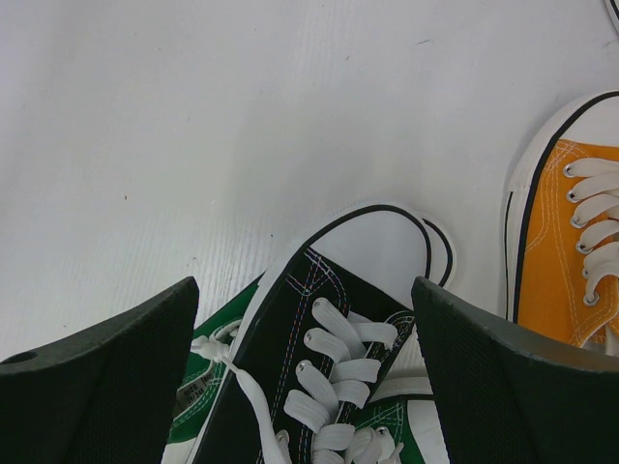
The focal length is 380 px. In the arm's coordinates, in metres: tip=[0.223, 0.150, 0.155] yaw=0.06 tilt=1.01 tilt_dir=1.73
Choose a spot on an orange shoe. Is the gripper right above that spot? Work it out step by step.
Orange shoe: at (566, 232)
Spot straight below the gripper: (319, 285)
Offset right in the picture ≈ 0.151 m
Offset up in the picture ≈ 0.033 m
Picture right, in the arm's axes = (cos(yaw), sin(yaw)) = (cos(0.06), sin(0.06)) = (0.998, 0.060)
Picture up, in the arm's axes = (-sin(yaw), cos(yaw)) = (-0.060, 0.998)
Move = offset right * picture right + offset up * picture up = 0.151 * (0.998, 0.060) + 0.033 * (-0.060, 0.998) = (0.149, 0.042) m
New position = tip + move = (0.223, 0.150) + (0.149, 0.042) = (0.372, 0.192) m
Length of the move = sqrt(0.149^2 + 0.042^2) = 0.155 m
Lined up (within 0.02 m)? 0.155 >= 0.02, so no
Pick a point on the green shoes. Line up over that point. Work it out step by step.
Green shoes: at (208, 387)
Spot straight below the gripper: (319, 285)
Offset right in the picture ≈ -0.077 m
Offset up in the picture ≈ -0.064 m
Picture right, in the arm's axes = (cos(yaw), sin(yaw)) = (cos(0.06), sin(0.06)) = (0.998, 0.060)
Picture up, in the arm's axes = (-sin(yaw), cos(yaw)) = (-0.060, 0.998)
Move = offset right * picture right + offset up * picture up = -0.077 * (0.998, 0.060) + (-0.064) * (-0.060, 0.998) = (-0.073, -0.068) m
New position = tip + move = (0.223, 0.150) + (-0.073, -0.068) = (0.150, 0.082) m
Length of the move = sqrt((-0.073)^2 + (-0.068)^2) = 0.100 m
Lined up before moving (within 0.02 m)? 0.100 >= 0.02, so no
